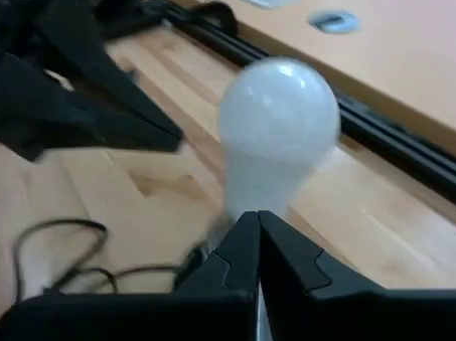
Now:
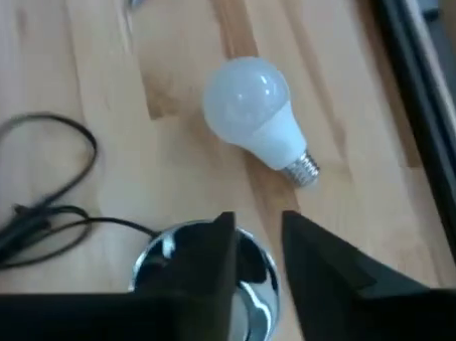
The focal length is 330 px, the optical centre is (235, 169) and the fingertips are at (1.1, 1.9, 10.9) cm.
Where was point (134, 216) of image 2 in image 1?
[148, 264]
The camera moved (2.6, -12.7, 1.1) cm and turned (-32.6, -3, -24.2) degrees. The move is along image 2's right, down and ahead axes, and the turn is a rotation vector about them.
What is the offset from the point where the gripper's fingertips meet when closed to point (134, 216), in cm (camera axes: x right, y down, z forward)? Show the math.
In image 1: (148, 264)
Lens distortion: small
Without the rotation = (148, 264) rotated by (32.6, 3, 24.2) degrees = (173, 35)
Shift in y = 35 − 216 = -181 px
Pixels from centre = 35 − 169 = -134 px
Depth = (focal length × move down − pixels from centre × move ahead) ÷ shift = (330 × (-12.7) − (-134) × 1.1) ÷ (-181) = (-4191 − (-147.4)) ÷ (-181) = -4043.6 ÷ (-181) = 22.3 cm
Right of the camera = (x − centre x) × depth ÷ focal length = (134 − 235) × 22.3 ÷ 330 = -6.8 cm
Down from the camera = (y − centre y) × depth ÷ focal length = (216 − 169) × 22.3 ÷ 330 = 3.2 cm
From the fingertips = (right, down, depth) − fingertips = (-6.8, 3.2, 22.3) − (1.1, 1.9, 10.9) = (-7.9, 1.3, 11.4) cm
Between the fingers? no
